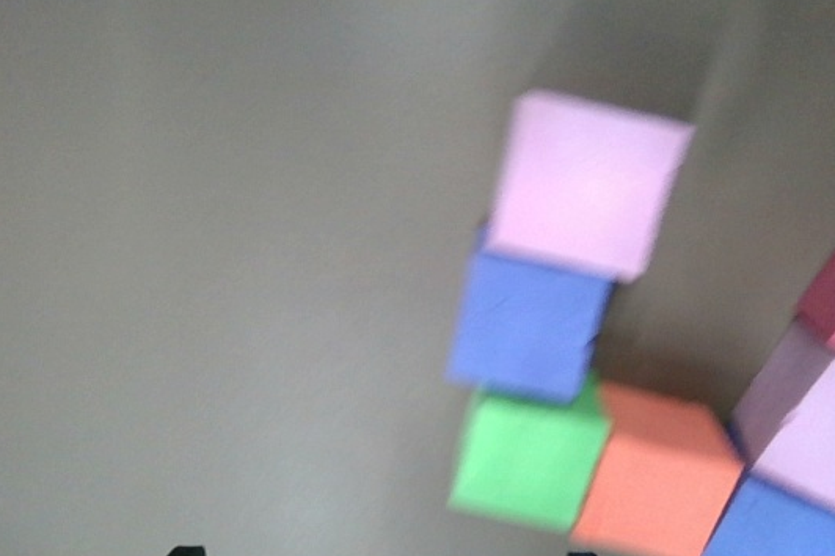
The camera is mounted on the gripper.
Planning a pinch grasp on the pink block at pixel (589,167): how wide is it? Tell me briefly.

Around 2.5 in, I'd say.

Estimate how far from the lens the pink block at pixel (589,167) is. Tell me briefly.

Close to 9.2 in.

